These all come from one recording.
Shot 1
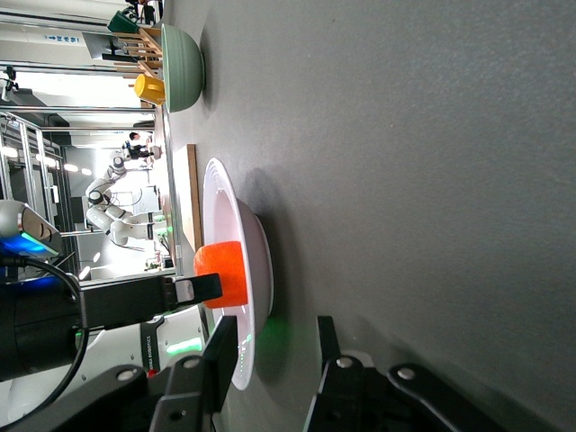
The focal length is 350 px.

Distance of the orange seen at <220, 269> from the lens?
About 30.7 centimetres from the camera.

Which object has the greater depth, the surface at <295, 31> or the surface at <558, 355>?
Looks like the surface at <295, 31>.

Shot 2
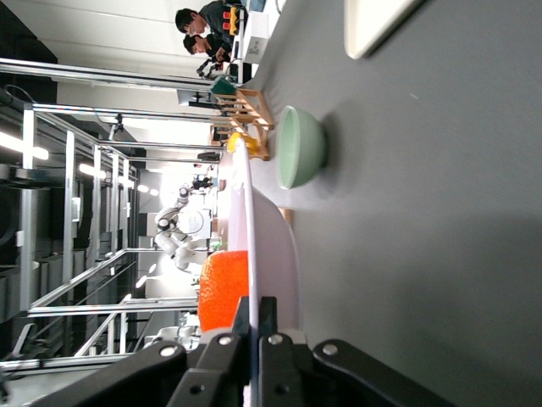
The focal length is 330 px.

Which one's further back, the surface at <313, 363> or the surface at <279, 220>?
The surface at <279, 220> lies farther out.

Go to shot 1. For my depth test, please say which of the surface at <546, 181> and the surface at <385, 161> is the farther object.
It would be the surface at <385, 161>.

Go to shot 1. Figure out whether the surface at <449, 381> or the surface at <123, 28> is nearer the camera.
It's the surface at <449, 381>.

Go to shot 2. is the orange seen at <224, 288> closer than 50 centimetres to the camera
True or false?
True

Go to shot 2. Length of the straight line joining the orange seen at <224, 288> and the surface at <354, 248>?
Looks like 24.1 centimetres.

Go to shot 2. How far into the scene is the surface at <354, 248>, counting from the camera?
Approximately 41.5 centimetres.

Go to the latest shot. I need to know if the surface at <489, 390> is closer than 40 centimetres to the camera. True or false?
True

